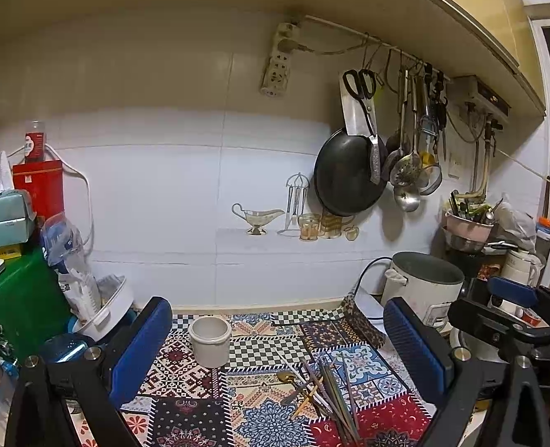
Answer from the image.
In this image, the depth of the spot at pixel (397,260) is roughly 72 cm.
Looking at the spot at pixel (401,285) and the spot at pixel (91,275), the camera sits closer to the spot at pixel (91,275).
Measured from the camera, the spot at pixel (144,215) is 56 cm away.
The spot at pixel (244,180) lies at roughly 61 cm from the camera.
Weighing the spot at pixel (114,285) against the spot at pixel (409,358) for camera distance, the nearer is the spot at pixel (409,358).
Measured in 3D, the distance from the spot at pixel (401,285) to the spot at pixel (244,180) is 51 cm.
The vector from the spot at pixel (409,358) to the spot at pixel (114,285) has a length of 61 cm.
